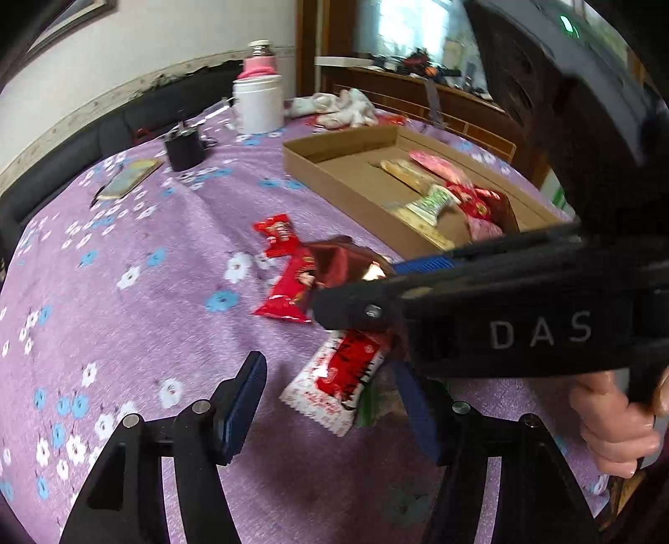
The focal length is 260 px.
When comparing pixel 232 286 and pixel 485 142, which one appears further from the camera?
pixel 485 142

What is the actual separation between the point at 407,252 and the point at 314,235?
0.078m

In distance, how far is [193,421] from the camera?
0.066 m

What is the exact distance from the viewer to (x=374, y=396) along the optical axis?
0.436 feet

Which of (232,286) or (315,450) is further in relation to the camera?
(232,286)

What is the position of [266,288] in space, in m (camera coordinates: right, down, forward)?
(-0.044, 0.000, 0.176)

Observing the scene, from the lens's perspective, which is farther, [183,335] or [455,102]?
[455,102]

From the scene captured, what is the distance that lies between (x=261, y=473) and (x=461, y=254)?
150 millimetres

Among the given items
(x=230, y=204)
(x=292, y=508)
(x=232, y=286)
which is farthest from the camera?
(x=230, y=204)

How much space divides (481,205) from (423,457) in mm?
238

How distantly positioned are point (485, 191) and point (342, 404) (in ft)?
0.845

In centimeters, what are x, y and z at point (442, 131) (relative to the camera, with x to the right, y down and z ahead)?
(21.6, -30.4, 39.3)

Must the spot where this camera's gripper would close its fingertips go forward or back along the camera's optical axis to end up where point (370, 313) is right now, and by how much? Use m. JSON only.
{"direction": "back", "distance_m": 0.040}

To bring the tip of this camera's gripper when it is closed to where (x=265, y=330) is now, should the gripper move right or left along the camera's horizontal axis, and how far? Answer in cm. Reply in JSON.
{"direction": "left", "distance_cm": 4.1}

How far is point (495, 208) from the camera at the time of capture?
22.6 centimetres

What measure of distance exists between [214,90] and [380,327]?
1577mm

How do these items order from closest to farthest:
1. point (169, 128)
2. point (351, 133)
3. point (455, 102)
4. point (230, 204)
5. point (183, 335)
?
point (183, 335) → point (230, 204) → point (351, 133) → point (455, 102) → point (169, 128)

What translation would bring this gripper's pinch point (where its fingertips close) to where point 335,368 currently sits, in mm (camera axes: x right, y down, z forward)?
(3, 9, 7)

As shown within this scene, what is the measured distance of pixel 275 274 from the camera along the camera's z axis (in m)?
0.186

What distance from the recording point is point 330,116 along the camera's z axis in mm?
398

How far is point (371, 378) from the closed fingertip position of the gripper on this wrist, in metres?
0.029

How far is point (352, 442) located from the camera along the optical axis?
0.117m

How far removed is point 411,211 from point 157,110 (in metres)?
1.419

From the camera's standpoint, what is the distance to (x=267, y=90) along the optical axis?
1.047 feet

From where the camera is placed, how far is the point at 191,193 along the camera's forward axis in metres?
0.243

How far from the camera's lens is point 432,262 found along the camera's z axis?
0.116 metres

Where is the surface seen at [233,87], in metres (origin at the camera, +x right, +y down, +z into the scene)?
(-0.555, -1.144, 1.051)
